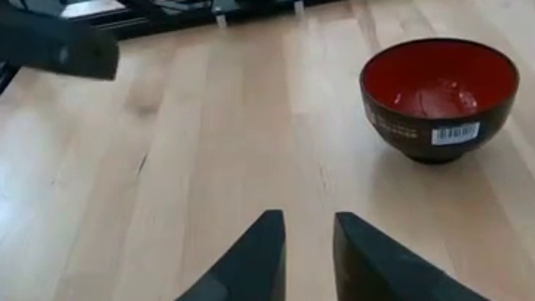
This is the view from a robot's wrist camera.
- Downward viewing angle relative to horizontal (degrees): 38°
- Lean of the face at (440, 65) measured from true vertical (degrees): 34°
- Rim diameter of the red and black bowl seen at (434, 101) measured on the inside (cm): 11.0 centimetres
